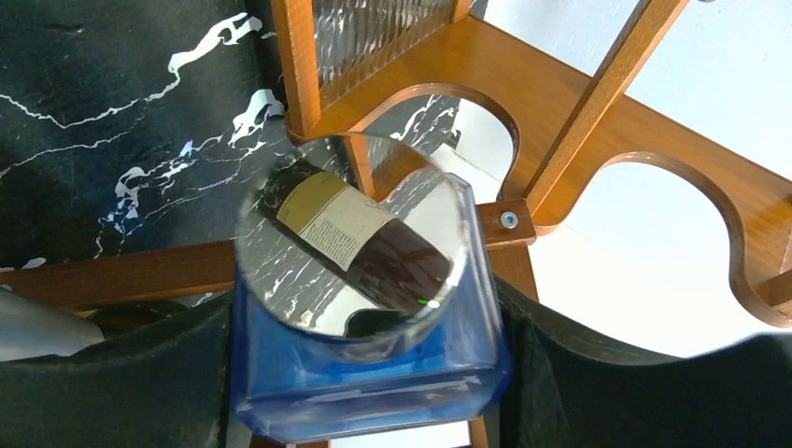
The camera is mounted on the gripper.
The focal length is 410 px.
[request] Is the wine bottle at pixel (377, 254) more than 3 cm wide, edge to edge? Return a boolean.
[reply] false
